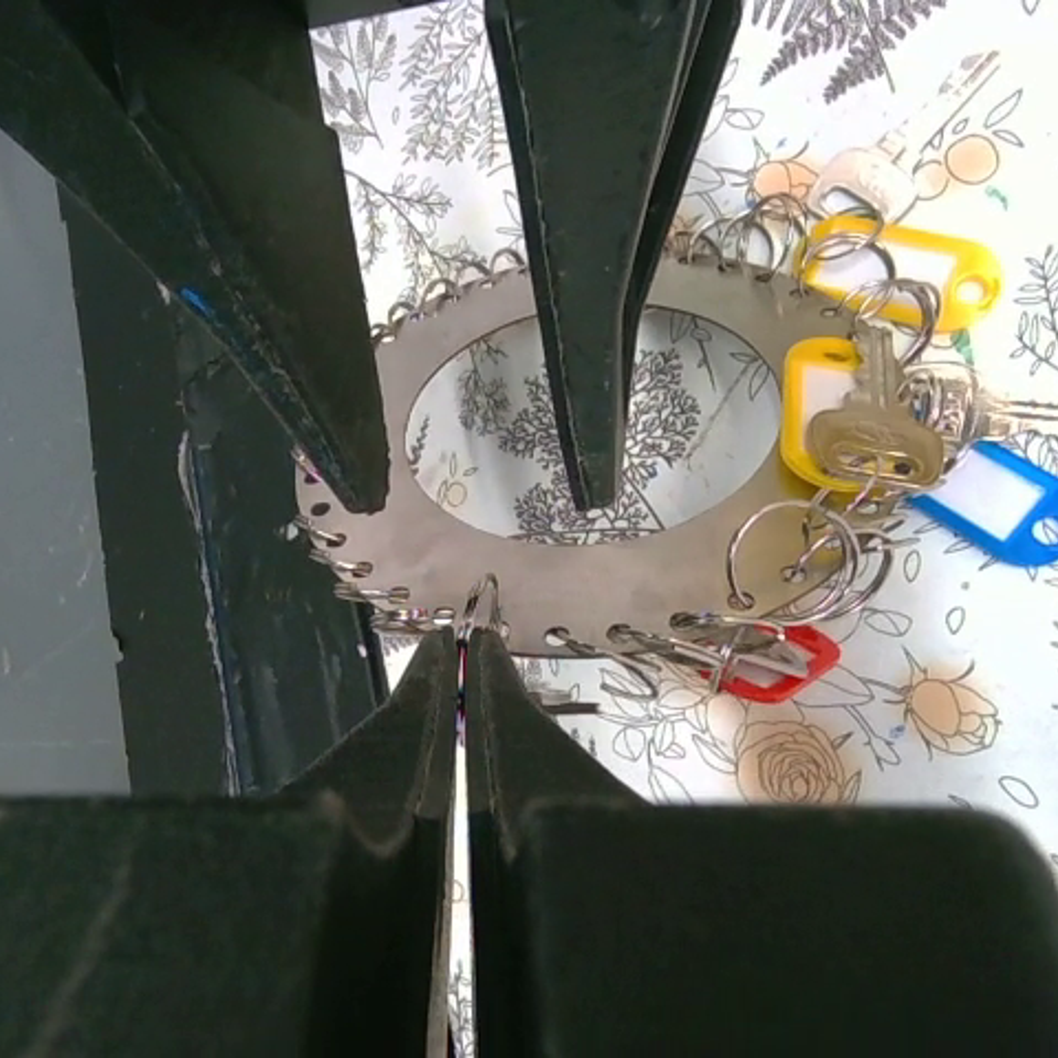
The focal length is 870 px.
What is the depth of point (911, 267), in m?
0.213
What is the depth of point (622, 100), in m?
0.084
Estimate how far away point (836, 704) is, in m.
0.211
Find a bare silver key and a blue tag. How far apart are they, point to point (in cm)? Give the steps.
Bare silver key: at (876, 175), depth ≈ 21.9 cm
Blue tag: at (997, 501), depth ≈ 19.8 cm
Difference across the image ≈ 8.6 cm
Depth difference = 21.9 − 19.8 = 2.1 cm
Total distance = √(difference across the image² + depth difference²) = √(8.6² + 2.1²) = 8.9 cm
